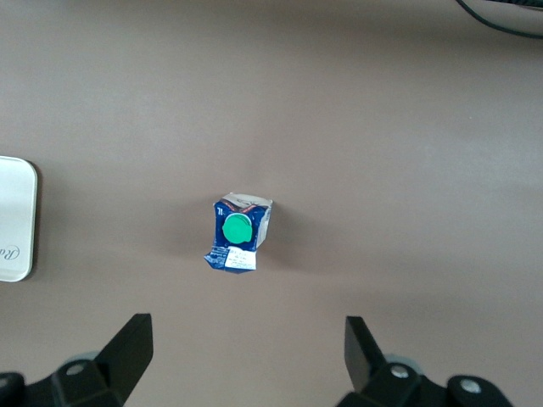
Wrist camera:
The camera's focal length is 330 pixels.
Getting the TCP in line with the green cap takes 3 cm left and 1 cm up.
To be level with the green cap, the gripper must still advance 21 cm.
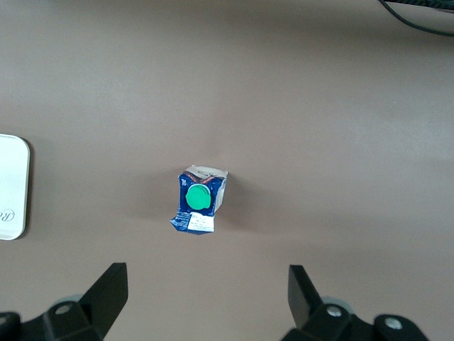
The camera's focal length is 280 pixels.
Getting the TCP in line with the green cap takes 3 cm left and 0 cm up.
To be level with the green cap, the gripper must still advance 20 cm.
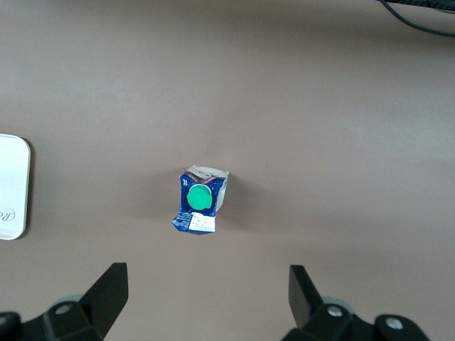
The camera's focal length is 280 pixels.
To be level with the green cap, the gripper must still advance 20 cm.
